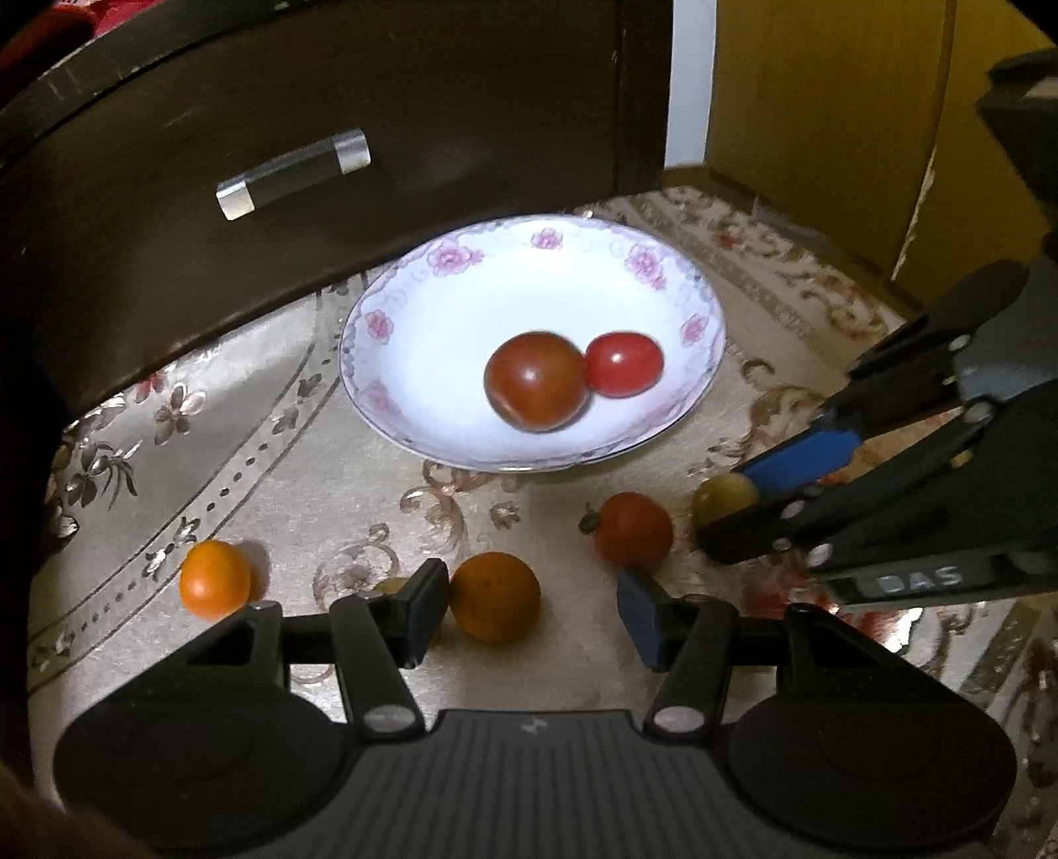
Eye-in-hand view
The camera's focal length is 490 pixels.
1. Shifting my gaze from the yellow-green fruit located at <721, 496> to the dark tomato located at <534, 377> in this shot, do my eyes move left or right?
left
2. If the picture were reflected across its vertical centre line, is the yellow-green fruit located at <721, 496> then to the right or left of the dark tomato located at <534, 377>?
left
